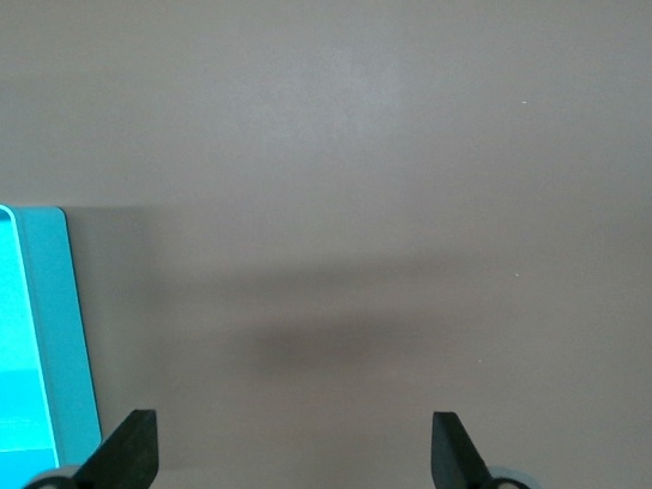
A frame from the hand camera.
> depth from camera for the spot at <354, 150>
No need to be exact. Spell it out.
Five hundred twenty-five millimetres.
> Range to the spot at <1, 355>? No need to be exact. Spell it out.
Five hundred sixty millimetres.
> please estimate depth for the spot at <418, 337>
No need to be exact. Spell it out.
Five hundred sixty millimetres.
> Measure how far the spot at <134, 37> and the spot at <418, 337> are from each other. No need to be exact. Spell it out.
Four hundred seventy-one millimetres.
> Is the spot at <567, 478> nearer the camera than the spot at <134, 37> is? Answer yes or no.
No.
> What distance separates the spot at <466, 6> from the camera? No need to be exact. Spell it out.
Five hundred millimetres.
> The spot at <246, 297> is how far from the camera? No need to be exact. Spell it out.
Five hundred fifty-two millimetres.
